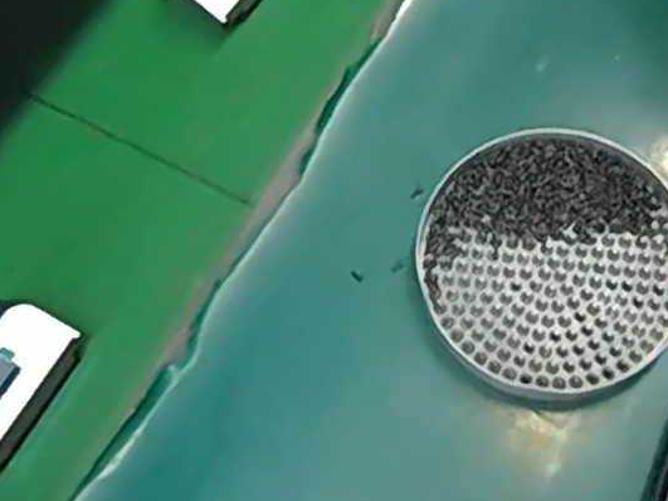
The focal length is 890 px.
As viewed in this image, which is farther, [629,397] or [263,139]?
[263,139]

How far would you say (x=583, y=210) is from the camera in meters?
0.371

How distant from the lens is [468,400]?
373 mm

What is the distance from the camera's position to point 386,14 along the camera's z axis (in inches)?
16.66

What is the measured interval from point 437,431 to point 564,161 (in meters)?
0.128

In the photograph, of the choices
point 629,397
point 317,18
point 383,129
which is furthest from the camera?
point 317,18

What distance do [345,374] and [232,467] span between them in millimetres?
58

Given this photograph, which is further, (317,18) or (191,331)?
(317,18)

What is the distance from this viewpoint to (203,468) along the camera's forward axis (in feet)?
1.197

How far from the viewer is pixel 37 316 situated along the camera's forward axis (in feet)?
1.256

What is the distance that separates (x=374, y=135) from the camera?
40.3 centimetres

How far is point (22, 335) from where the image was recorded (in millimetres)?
381

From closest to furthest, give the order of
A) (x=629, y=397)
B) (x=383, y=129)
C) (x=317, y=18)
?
(x=629, y=397), (x=383, y=129), (x=317, y=18)

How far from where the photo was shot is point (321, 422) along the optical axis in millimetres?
374

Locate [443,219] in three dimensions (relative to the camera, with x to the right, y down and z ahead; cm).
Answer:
(4.7, -1.3, 37.6)

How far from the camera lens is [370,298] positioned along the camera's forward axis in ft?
1.264

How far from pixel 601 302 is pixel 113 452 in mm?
206

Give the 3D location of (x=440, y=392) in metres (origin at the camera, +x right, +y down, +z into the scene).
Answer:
(0.046, 0.060, 0.375)

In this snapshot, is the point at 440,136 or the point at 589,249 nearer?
the point at 589,249

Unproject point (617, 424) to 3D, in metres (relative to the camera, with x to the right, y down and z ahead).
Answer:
(0.119, 0.073, 0.359)

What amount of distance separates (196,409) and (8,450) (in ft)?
0.252

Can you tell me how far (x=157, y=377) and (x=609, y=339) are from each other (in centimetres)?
18.7

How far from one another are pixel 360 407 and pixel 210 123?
0.521 ft
